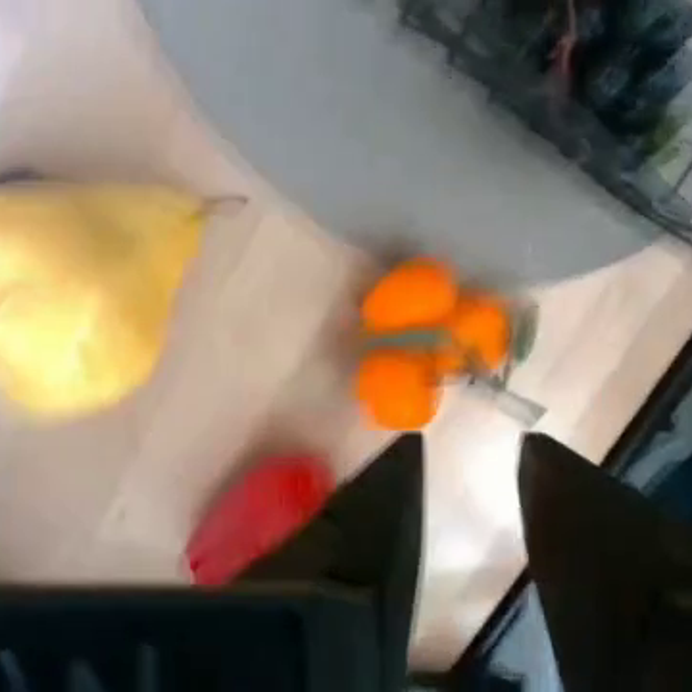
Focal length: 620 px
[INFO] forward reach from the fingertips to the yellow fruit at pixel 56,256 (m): 0.092
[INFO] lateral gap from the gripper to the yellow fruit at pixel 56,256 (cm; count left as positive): +12.0
